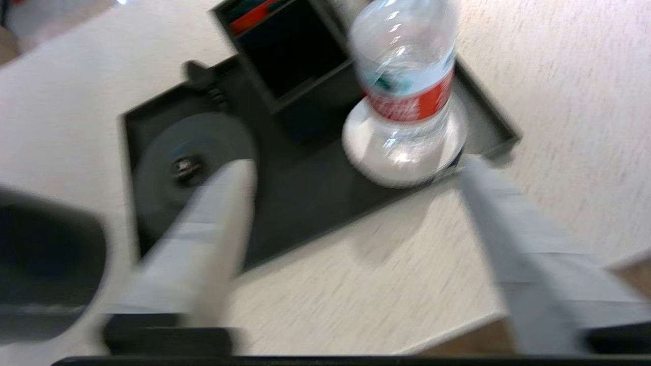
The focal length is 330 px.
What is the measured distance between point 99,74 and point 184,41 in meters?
0.146

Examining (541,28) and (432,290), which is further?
(541,28)

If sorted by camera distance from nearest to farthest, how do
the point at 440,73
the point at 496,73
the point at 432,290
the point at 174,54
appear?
the point at 440,73 → the point at 432,290 → the point at 496,73 → the point at 174,54

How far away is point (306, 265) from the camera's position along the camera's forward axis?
0.290 meters

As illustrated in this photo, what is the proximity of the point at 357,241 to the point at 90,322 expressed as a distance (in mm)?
282

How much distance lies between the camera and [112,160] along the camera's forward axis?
0.412 meters

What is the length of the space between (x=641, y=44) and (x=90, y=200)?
58.8cm

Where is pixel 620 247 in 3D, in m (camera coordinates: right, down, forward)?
(0.217, 0.045, 0.237)

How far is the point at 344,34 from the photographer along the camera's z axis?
0.953 feet

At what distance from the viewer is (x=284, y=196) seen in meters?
0.317

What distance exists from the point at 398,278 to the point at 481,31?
10.48 inches

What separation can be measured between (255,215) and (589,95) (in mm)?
318

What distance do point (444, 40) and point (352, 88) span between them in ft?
0.390

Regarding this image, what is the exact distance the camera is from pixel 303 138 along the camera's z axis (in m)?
0.317

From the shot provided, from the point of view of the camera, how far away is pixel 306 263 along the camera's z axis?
0.290m

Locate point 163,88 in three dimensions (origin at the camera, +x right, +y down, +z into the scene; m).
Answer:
(-0.212, -0.129, 0.433)

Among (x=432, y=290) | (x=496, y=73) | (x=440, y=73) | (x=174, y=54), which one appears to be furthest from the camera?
(x=174, y=54)

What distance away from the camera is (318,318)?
271 mm

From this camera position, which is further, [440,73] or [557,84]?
[557,84]

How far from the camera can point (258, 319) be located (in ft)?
0.931

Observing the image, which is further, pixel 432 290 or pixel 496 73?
pixel 496 73

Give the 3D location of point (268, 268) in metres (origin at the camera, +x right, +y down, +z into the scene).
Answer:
(-0.050, 0.074, 0.298)

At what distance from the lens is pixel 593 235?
245 mm
